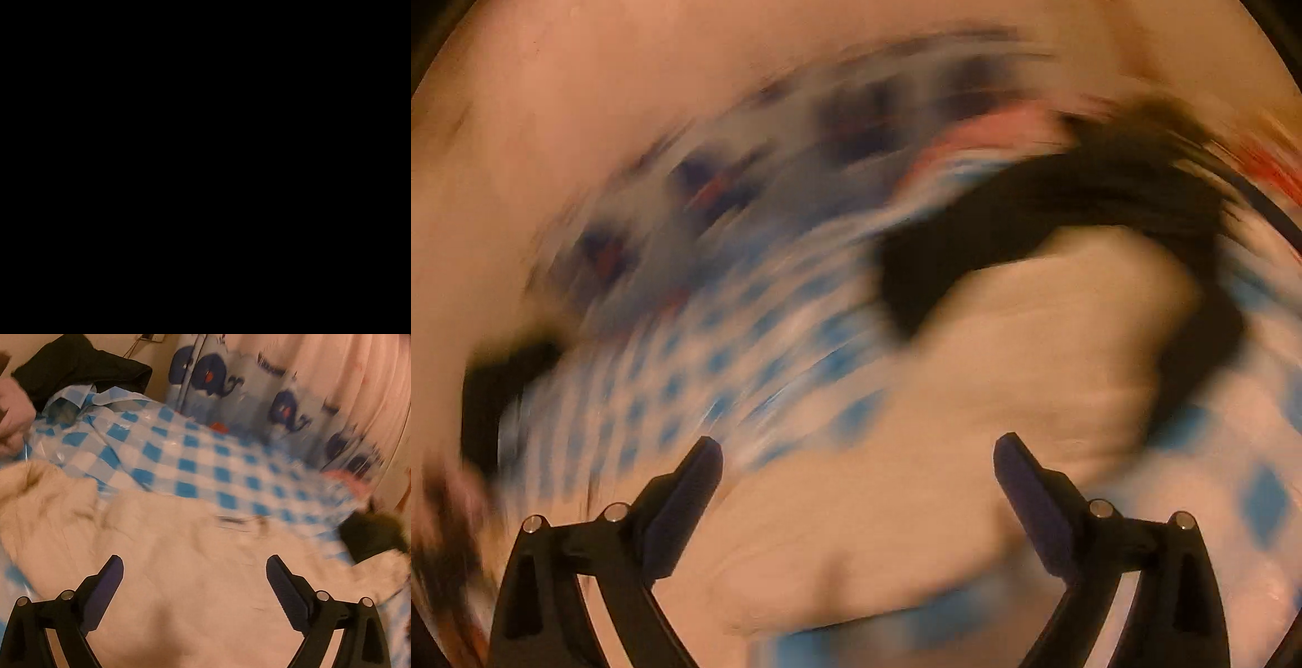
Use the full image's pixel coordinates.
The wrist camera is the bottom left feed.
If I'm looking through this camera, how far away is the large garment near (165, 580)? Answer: Roughly 21.2 centimetres from the viewpoint.
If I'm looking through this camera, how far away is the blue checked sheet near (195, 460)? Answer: Roughly 54.8 centimetres from the viewpoint.
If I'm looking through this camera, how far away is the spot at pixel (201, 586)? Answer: Roughly 22.0 centimetres from the viewpoint.
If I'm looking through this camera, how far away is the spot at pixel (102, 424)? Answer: Roughly 41.6 centimetres from the viewpoint.
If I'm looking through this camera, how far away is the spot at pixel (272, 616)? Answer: Roughly 22.1 centimetres from the viewpoint.
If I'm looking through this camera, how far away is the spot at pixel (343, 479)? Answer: Roughly 104.1 centimetres from the viewpoint.
